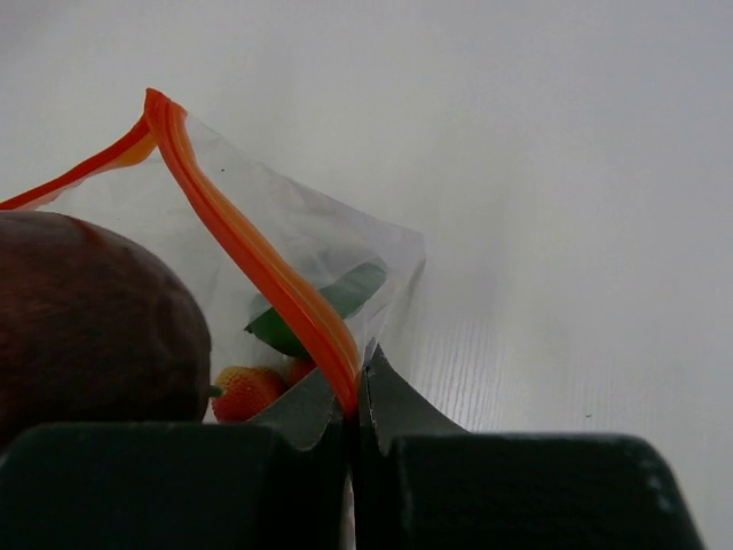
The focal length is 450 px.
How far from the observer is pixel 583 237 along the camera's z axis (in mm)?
338

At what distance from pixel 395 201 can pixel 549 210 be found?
0.385 feet

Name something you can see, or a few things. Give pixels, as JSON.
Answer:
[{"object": "orange zip strip", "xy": [252, 246]}]

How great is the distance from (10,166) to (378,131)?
277 millimetres

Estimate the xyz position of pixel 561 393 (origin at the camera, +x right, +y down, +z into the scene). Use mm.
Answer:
(140, 82, 319)

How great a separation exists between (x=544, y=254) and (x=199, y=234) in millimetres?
257

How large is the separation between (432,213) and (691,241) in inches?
7.92

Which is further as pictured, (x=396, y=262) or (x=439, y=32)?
(x=439, y=32)

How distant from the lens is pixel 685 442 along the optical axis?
0.317m

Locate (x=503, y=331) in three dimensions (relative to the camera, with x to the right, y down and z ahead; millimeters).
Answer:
(99, 38, 325)

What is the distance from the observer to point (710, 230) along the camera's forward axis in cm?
34.3

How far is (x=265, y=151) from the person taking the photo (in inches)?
13.36

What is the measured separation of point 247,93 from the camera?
34.6 cm

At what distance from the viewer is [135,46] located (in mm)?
350

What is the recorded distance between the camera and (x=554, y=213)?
0.340m

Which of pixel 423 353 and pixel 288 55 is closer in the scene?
pixel 423 353

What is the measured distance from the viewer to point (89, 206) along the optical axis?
1.063 ft
